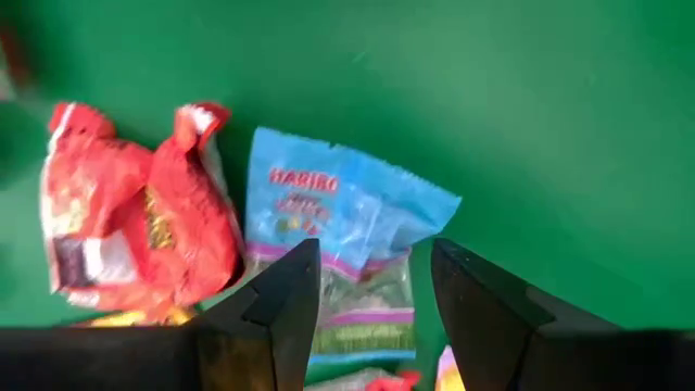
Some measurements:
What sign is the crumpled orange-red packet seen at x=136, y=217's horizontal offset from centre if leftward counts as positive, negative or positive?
positive
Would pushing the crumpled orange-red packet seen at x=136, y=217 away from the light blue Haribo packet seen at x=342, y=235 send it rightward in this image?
no
